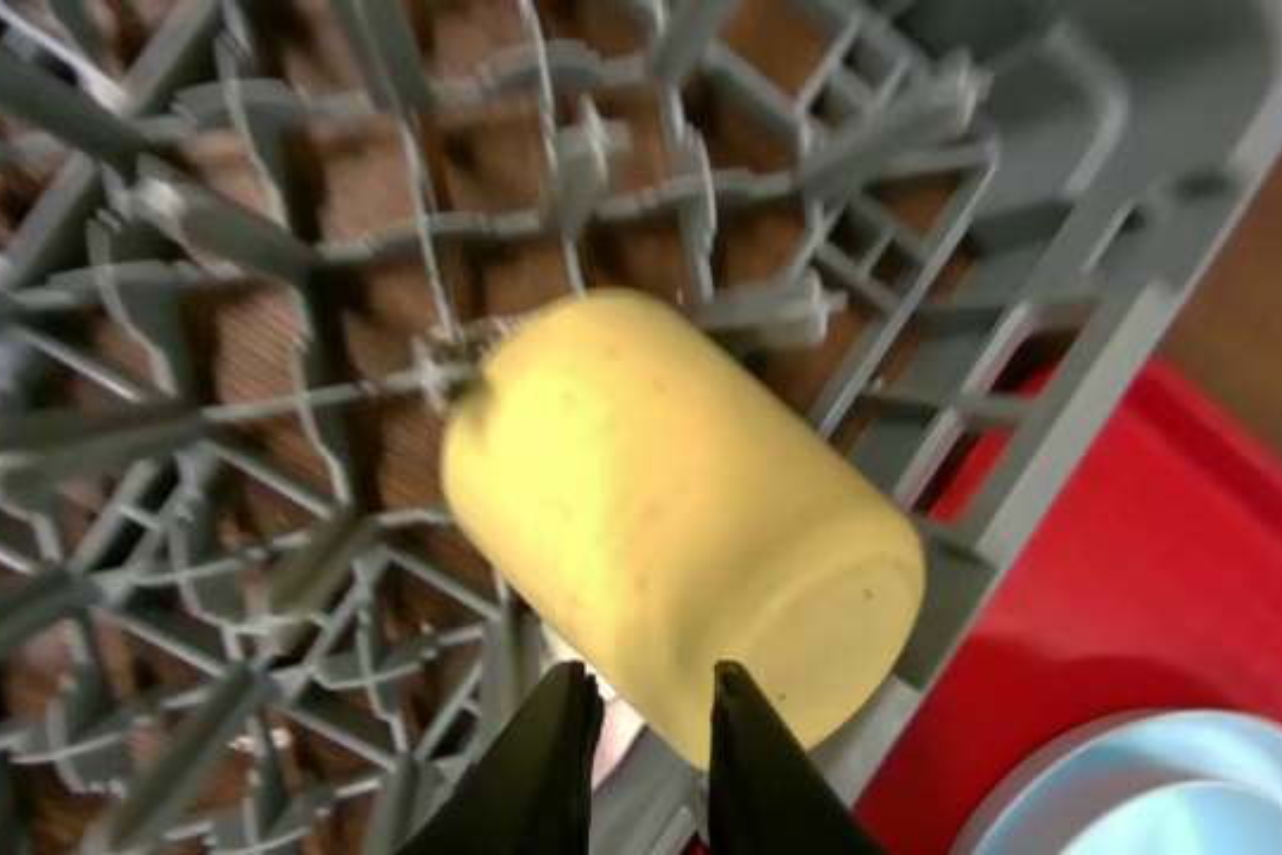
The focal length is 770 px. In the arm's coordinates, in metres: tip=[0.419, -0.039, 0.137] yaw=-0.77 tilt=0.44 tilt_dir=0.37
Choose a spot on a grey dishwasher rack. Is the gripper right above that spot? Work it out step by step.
Grey dishwasher rack: pixel (1079, 357)
Where the gripper would land: (604, 608)
Gap right in the picture ≈ 0.102 m
Gap up in the picture ≈ 0.046 m
Picture right, in the arm's axes = (cos(yaw), sin(yaw)) = (cos(-0.77), sin(-0.77)) = (0.718, -0.696)
Picture up, in the arm's axes = (-sin(yaw), cos(yaw)) = (0.696, 0.718)
Move = gap right × picture right + gap up × picture up = 0.102 × (0.718, -0.696) + 0.046 × (0.696, 0.718) = (0.105, -0.038) m
Target = tip + move = (0.419, -0.039) + (0.105, -0.038) = (0.524, -0.077) m
Length of the move = √(0.105² + (-0.038)²) = 0.112 m
Lined up (within 0.02 m)? 0.112 ≥ 0.02, so no
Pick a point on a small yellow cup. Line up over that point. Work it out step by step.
Small yellow cup: pixel (677, 523)
Where the gripper would land: (604, 608)
Gap right in the picture ≈ 0.012 m
Gap up in the picture ≈ 0.015 m
Picture right, in the arm's axes = (cos(yaw), sin(yaw)) = (cos(-0.77), sin(-0.77)) = (0.718, -0.696)
Picture up, in the arm's axes = (-sin(yaw), cos(yaw)) = (0.696, 0.718)
Move = gap right × picture right + gap up × picture up = 0.012 × (0.718, -0.696) + 0.015 × (0.696, 0.718) = (0.019, 0.002) m
Target = tip + move = (0.419, -0.039) + (0.019, 0.002) = (0.438, -0.037) m
Length of the move = √(0.019² + 0.002²) = 0.019 m
Lined up already (within 0.02 m)? 0.019 < 0.02, so yes
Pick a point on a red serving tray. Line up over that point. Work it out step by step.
Red serving tray: pixel (1176, 621)
Where the gripper would land: (604, 608)
Gap right in the picture ≈ 0.225 m
Gap up in the picture ≈ -0.045 m
Picture right, in the arm's axes = (cos(yaw), sin(yaw)) = (cos(-0.77), sin(-0.77)) = (0.718, -0.696)
Picture up, in the arm's axes = (-sin(yaw), cos(yaw)) = (0.696, 0.718)
Move = gap right × picture right + gap up × picture up = 0.225 × (0.718, -0.696) + (-0.045) × (0.696, 0.718) = (0.130, -0.189) m
Target = tip + move = (0.419, -0.039) + (0.130, -0.189) = (0.549, -0.228) m
Length of the move = √(0.130² + (-0.189)²) = 0.229 m
Lined up already (within 0.02 m)? 0.229 ≥ 0.02, so no
